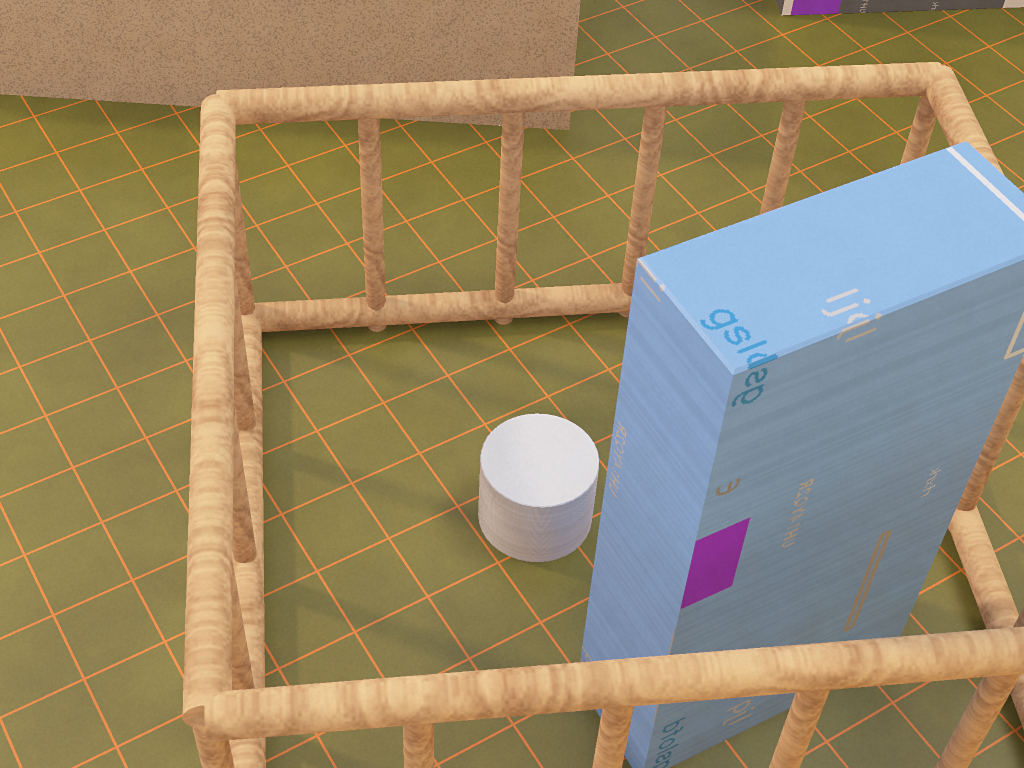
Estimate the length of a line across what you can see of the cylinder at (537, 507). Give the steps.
Physical size ≈ 4.9 cm
Edge pixels: (535, 561), (541, 414)
Apparent size = sqrt((541 - 535)^2 + (561 - 414)^2) = 147 px
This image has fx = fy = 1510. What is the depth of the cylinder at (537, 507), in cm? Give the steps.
Distance = focal length * physical size / apparent size = 1510 * 4.9 / 147 = 50.3 cm
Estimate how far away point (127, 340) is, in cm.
56.6
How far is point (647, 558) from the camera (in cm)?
39.2
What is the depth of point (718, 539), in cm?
36.7
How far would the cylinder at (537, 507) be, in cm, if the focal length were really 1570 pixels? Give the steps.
Distance = focal length * physical size / apparent size = 1570 * 4.9 / 147 = 52.3 cm
